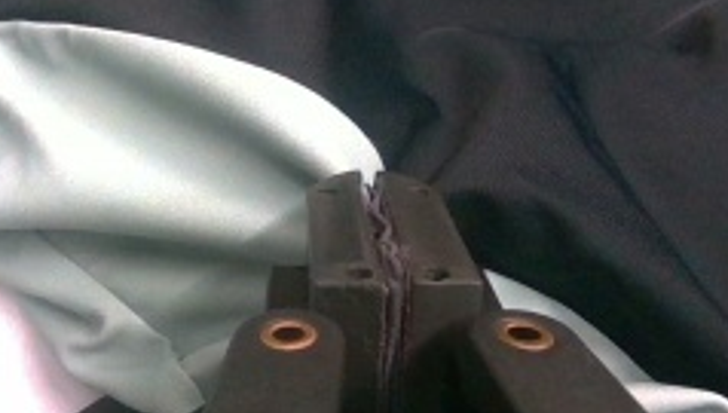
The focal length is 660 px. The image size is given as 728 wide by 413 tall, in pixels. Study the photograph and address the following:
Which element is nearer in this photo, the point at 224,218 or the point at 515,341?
the point at 515,341

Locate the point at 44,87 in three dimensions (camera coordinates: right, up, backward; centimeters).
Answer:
(-6.9, 2.6, -13.8)

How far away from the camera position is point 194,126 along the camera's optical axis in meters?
0.13

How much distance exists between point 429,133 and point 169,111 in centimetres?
6.4

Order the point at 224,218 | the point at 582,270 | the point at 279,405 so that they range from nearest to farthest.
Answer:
1. the point at 279,405
2. the point at 224,218
3. the point at 582,270

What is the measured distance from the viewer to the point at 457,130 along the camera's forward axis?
164 mm

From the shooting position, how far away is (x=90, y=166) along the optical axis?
128mm

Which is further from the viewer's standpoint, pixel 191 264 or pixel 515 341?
pixel 191 264

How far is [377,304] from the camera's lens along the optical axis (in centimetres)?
8.2

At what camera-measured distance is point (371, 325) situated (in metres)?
0.08

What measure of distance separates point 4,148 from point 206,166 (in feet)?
0.15

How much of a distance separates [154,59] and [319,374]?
8.6cm

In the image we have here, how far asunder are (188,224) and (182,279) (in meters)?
0.01

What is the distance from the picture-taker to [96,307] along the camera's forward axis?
12.6 cm

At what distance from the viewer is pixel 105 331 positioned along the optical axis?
12.3 centimetres

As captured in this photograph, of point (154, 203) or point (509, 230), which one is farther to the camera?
point (509, 230)

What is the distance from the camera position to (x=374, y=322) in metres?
0.08

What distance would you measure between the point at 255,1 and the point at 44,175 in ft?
0.24

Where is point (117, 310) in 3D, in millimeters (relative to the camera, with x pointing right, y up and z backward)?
(-48, -20, -125)

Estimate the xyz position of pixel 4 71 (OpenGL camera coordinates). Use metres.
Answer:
(-0.079, 0.030, -0.139)

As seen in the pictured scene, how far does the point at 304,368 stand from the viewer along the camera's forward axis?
67mm

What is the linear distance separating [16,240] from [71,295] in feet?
0.07

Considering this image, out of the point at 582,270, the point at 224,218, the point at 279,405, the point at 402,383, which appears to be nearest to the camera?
the point at 279,405
